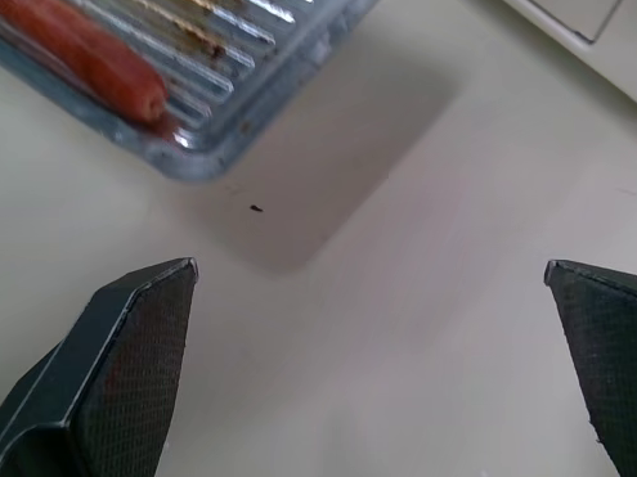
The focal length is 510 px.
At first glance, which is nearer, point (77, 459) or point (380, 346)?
point (77, 459)

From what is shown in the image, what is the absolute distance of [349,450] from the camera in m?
0.173

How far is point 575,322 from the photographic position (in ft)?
0.307

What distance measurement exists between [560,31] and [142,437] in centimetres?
24.3

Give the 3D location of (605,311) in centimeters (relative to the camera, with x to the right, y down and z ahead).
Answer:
(4.7, 1.2, 8.4)

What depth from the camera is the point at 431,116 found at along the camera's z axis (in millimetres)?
249

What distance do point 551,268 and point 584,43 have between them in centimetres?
16.8

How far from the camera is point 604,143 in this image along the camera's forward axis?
253 mm

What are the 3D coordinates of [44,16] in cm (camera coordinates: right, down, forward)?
(-9.3, -7.6, 16.8)

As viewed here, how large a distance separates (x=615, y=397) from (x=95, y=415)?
0.076 m

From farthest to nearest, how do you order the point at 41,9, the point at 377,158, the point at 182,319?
the point at 377,158 → the point at 41,9 → the point at 182,319

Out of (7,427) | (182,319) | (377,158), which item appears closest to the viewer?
(7,427)

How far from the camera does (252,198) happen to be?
0.217 meters

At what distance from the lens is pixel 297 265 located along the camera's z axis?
0.677 ft

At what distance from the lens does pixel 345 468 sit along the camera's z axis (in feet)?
0.559

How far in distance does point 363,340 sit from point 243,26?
135mm

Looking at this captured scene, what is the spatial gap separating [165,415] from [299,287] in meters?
0.122

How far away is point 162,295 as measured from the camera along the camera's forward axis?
3.25 inches

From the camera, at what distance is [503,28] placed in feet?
0.914

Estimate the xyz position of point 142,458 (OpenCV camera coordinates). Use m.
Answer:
(-0.025, 0.032, 0.071)

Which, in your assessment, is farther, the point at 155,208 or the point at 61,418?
the point at 155,208

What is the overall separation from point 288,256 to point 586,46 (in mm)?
160

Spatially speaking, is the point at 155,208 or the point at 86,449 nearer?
the point at 86,449
